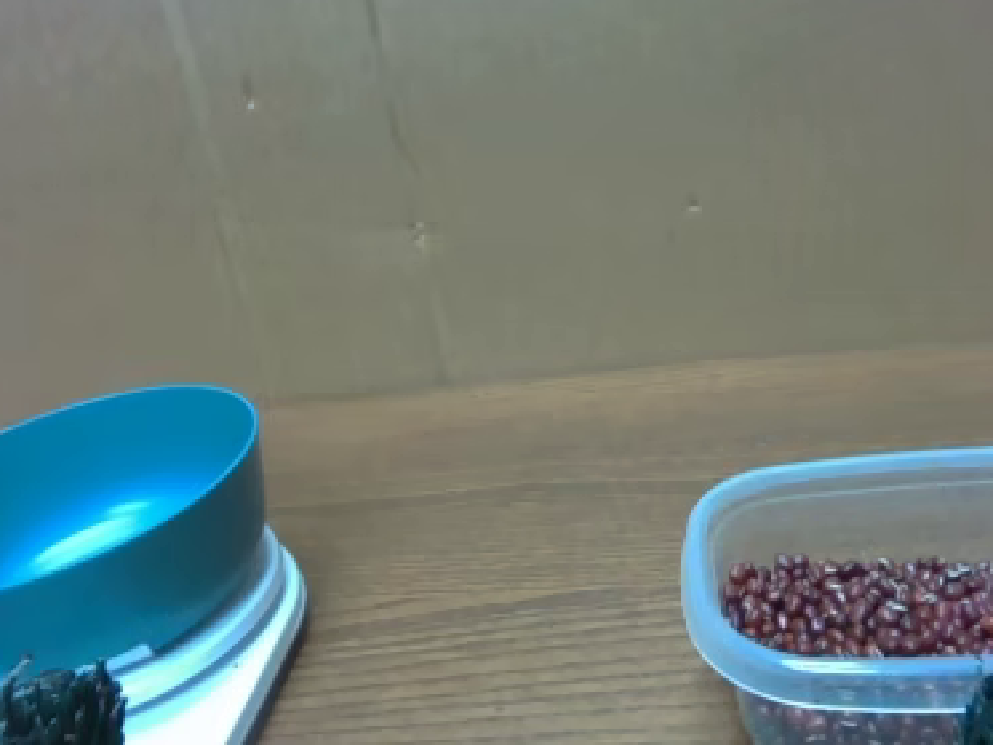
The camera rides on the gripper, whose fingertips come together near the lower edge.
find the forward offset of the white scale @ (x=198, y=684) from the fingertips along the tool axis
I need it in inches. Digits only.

7.8

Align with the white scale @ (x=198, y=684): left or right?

left

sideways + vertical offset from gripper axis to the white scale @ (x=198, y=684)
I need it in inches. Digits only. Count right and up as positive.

[-5.6, -7.1]

